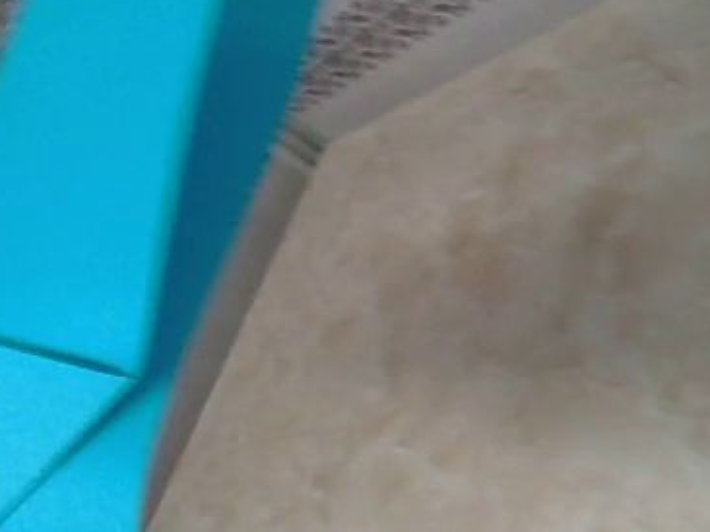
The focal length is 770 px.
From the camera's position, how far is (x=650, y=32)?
507 millimetres

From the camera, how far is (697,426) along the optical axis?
0.320m

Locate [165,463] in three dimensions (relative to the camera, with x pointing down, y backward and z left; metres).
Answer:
(0.210, -0.818, 0.201)

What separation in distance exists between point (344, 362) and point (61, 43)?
449mm

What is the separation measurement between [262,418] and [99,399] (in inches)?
21.24

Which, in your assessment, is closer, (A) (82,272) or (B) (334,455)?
(A) (82,272)

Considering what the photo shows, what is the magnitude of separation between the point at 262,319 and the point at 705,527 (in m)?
0.568

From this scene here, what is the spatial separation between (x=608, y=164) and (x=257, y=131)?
1.178 feet

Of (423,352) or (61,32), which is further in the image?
(423,352)

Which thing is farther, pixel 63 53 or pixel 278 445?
pixel 278 445

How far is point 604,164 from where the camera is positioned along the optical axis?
47.3cm

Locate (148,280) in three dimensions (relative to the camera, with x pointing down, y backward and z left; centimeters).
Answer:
(0.3, -15.0, 3.9)

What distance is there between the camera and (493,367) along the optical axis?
45.6 centimetres

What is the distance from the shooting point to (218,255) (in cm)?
15.6

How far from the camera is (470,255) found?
0.543 metres

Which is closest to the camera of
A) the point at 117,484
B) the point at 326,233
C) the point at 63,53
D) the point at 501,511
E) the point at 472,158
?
the point at 117,484

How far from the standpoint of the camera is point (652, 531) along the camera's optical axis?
31.0cm

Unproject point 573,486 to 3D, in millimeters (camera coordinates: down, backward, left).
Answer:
(107, -358, -106)

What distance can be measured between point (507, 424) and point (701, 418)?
0.396 feet

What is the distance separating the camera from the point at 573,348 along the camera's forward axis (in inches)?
16.10

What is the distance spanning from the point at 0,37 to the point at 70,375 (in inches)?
30.42

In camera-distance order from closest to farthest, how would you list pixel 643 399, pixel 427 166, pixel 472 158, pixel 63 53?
1. pixel 63 53
2. pixel 643 399
3. pixel 472 158
4. pixel 427 166

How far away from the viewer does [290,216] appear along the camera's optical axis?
38.11 inches
